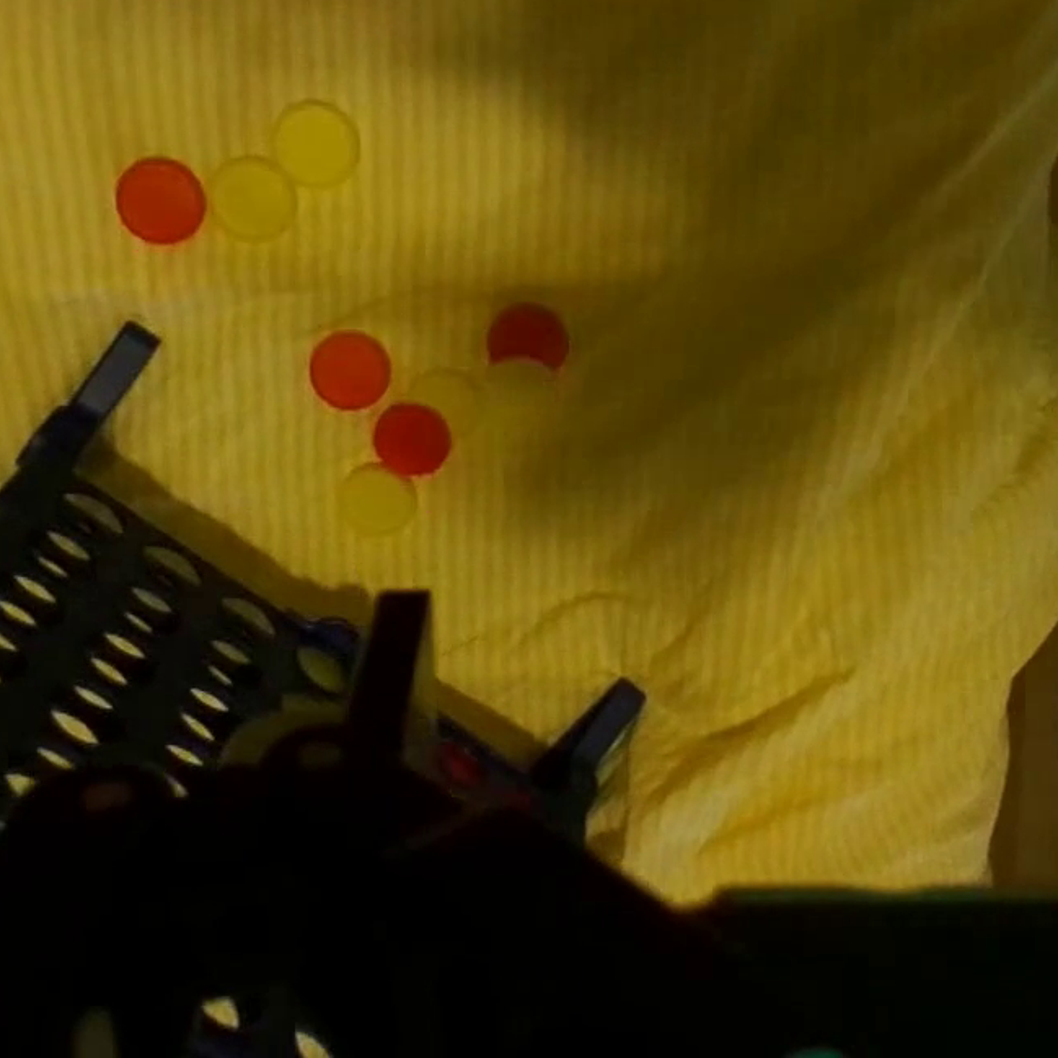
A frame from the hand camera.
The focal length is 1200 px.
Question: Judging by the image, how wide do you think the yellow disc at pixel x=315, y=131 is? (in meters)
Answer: ~0.031 meters

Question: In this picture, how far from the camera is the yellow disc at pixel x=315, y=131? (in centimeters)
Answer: ~44.7 centimeters

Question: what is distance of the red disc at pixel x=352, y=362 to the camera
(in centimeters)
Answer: ~48.3 centimeters

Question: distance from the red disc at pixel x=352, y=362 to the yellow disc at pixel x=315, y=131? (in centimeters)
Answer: ~9.1 centimeters

